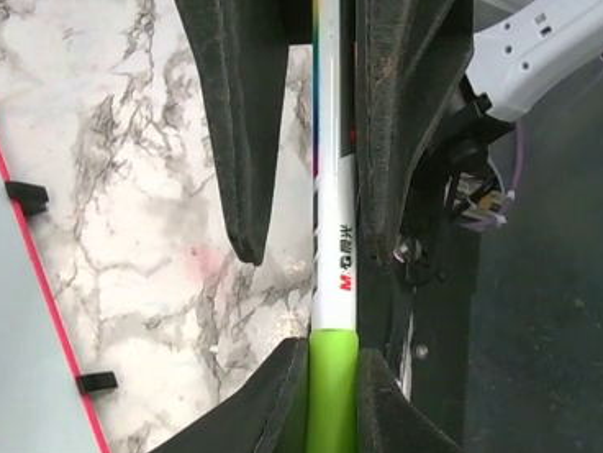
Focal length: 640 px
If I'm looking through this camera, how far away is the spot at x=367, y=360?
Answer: 12.8 centimeters.
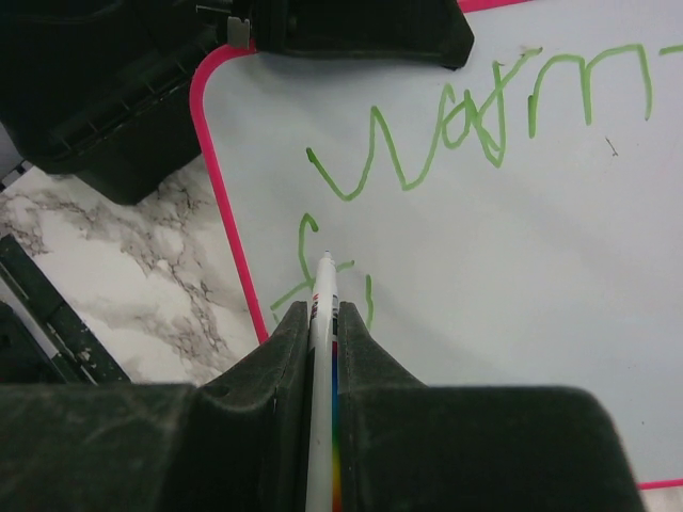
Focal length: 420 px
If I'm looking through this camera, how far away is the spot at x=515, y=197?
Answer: 19.4 centimeters.
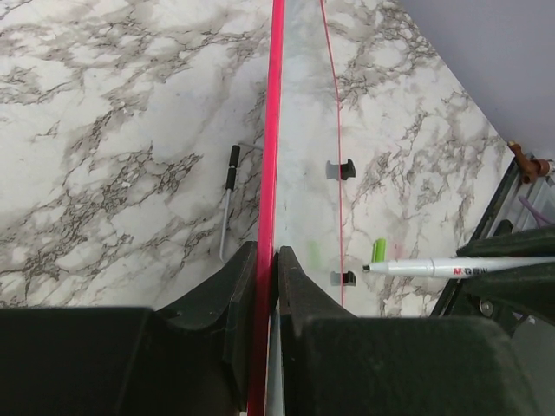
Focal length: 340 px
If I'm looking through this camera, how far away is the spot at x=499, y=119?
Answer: 71.6 centimeters.
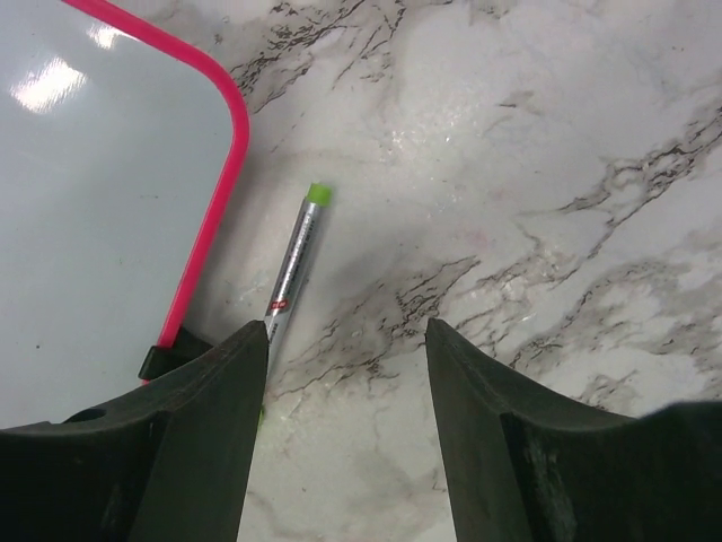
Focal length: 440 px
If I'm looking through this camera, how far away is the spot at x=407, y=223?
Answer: 19.1 centimeters.
